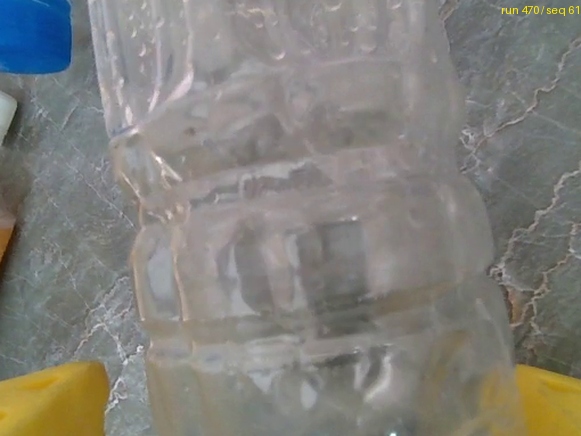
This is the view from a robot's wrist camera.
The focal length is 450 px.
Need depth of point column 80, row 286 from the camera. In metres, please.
Roughly 0.148 meters.
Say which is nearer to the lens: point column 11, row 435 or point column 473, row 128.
Point column 11, row 435.
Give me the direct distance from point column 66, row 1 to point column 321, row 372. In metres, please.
Roughly 0.118 meters.
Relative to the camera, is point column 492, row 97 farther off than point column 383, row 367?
Yes.
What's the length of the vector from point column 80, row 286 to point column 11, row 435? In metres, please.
Roughly 0.088 meters.
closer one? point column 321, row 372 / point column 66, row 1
Point column 321, row 372.
